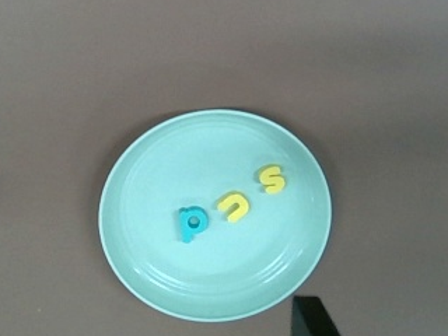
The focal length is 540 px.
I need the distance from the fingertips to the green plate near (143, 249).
32.8 cm
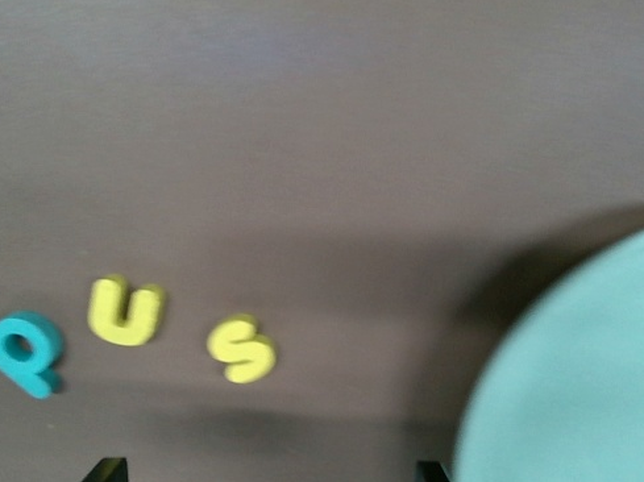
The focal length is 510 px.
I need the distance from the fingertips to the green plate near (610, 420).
13.7 cm
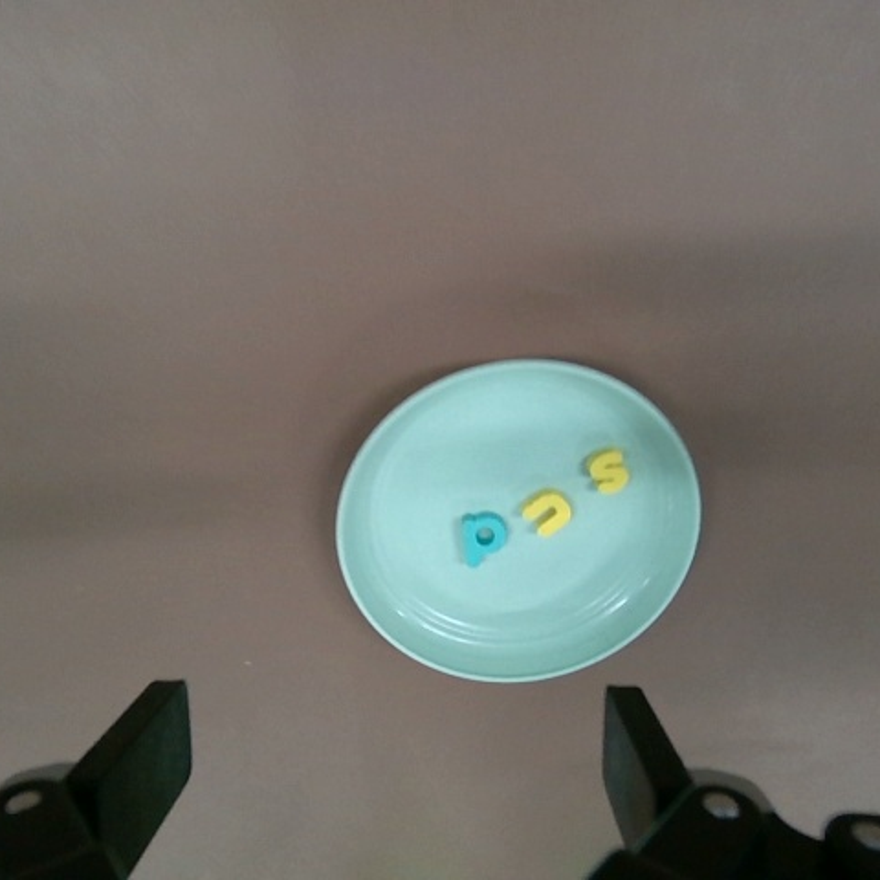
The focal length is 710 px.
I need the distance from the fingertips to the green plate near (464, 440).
22.9 cm
